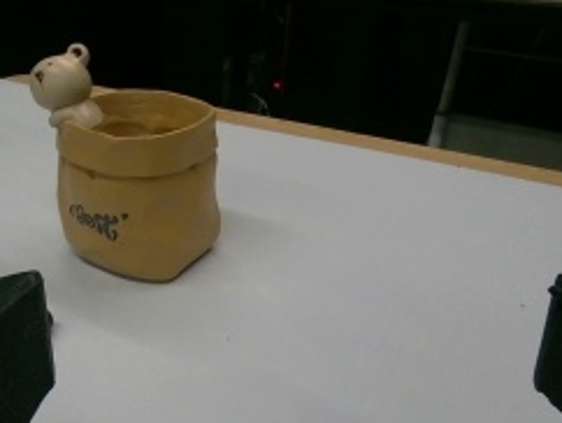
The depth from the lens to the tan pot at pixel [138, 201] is 22.9cm.
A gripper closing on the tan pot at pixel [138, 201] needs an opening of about 7.6cm.
